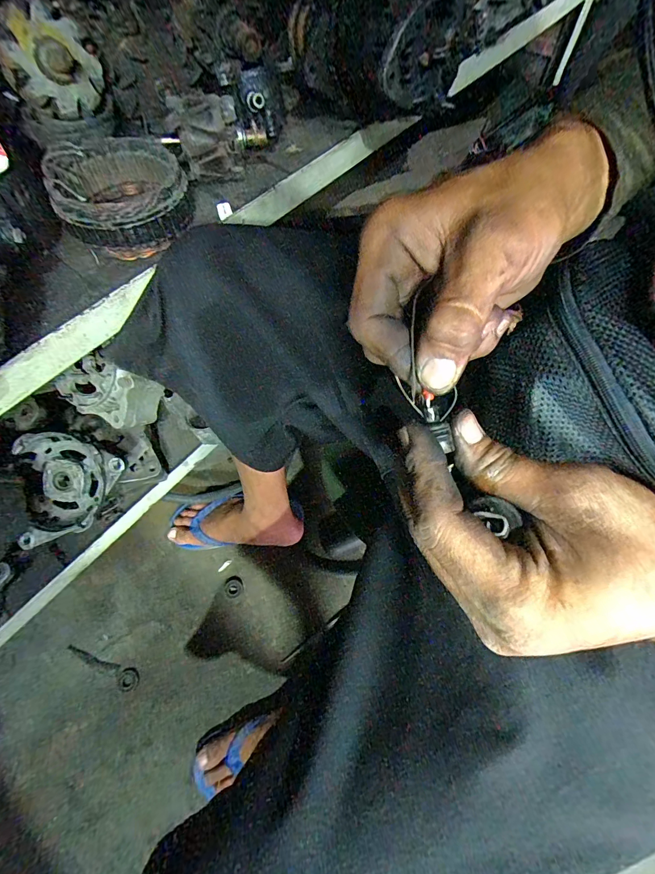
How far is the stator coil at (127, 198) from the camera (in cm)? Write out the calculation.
Endpoints: (49, 198), (193, 199)
Physical size ≈ 15.0 cm
Apparent size = √((193 - 49)² + (199 - 198)²) = 144 px
Focal length ≈ 380 px
Depth = focal length × physical size / apparent size = 380 × 15.0 / 144 = 39.6 cm
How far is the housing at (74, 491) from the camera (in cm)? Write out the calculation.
Endpoints: (32, 433), (32, 550)
Physical size ≈ 16.0 cm
Apparent size = 550 - 433 = 117 px
Depth = focal length × physical size / apparent size = 380 × 16.0 / 117 = 52.0 cm
